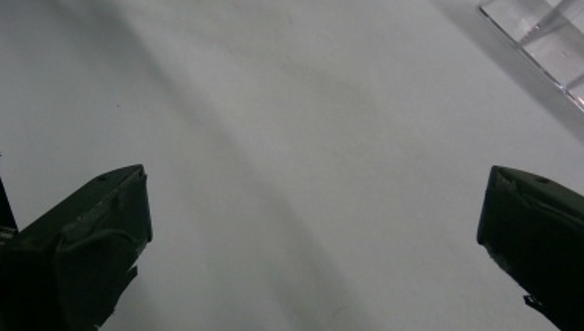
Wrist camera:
Is the point at (461, 160) in front of the point at (572, 50), as seen from the camera? True or false? true
What is the distance between the camera and the point at (447, 169)? 19.2 centimetres
Depth to the point at (28, 31), please. 19.1 centimetres
Does the point at (379, 184) lie beyond 7.3 centimetres of the camera? True or false? true
Estimate depth: the point at (368, 90). 20.6 centimetres
40 centimetres: is the point at (10, 22) farther than that from the camera? True or false? false
How much is the distance from the point at (447, 169) to the point at (572, 50)? 14.1 centimetres
